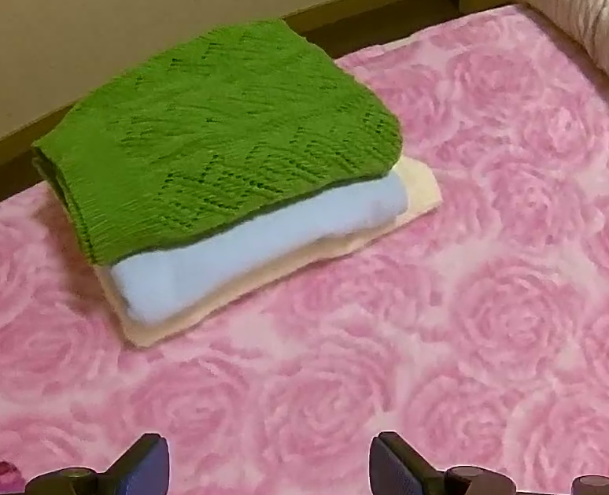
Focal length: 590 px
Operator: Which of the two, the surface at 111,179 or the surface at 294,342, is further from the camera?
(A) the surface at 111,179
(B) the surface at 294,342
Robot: (B)
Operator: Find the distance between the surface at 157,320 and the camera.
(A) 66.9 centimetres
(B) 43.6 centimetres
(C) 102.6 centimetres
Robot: (B)
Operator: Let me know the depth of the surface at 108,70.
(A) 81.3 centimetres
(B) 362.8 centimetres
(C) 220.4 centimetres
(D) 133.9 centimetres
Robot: (D)
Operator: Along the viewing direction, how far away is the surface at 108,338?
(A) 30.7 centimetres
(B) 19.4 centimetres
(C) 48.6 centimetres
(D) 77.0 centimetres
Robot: (C)
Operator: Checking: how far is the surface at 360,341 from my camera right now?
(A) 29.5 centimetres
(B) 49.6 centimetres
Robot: (B)
